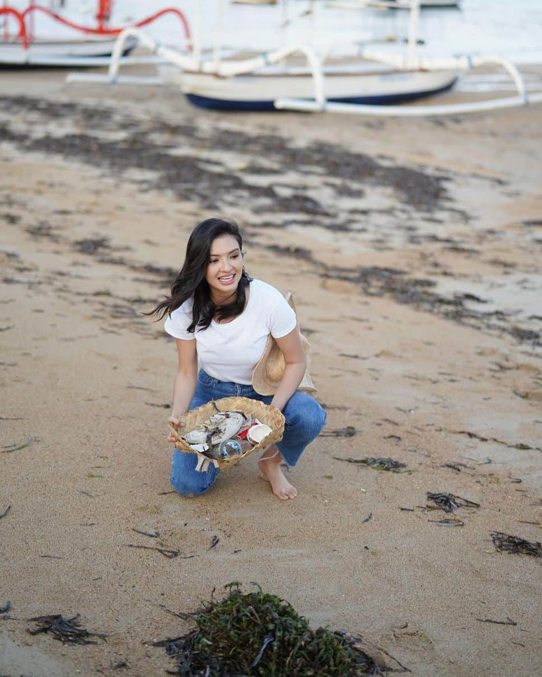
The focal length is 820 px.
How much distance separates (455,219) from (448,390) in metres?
4.57

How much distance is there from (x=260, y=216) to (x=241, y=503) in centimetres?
542

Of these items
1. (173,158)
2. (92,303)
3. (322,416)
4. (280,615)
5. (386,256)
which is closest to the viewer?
(280,615)

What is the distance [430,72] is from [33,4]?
8.28m

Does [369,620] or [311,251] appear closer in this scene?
[369,620]

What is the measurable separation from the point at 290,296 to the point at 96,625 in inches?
61.9

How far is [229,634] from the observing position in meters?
2.41

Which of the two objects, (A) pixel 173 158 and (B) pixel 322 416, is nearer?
(B) pixel 322 416

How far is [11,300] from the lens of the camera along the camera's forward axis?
5.25m

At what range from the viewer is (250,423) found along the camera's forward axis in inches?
127

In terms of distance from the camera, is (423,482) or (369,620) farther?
(423,482)

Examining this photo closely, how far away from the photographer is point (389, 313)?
598 centimetres

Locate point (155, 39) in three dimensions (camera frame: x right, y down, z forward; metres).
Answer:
(-2.04, -5.27, 14.42)

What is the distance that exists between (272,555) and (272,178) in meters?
7.33

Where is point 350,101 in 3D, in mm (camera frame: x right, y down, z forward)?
(1434, -4266, 14725)

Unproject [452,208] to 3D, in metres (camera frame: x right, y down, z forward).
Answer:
(2.06, -1.48, 9.27)

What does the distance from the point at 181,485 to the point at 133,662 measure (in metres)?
0.97

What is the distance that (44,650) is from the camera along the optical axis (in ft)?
7.83

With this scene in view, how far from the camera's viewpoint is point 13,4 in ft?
133

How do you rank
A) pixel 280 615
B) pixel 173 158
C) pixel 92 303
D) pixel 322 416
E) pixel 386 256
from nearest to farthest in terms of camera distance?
pixel 280 615
pixel 322 416
pixel 92 303
pixel 386 256
pixel 173 158

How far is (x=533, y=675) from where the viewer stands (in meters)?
2.47

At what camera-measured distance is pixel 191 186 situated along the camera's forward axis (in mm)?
9193

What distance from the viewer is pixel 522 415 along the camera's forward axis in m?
4.42
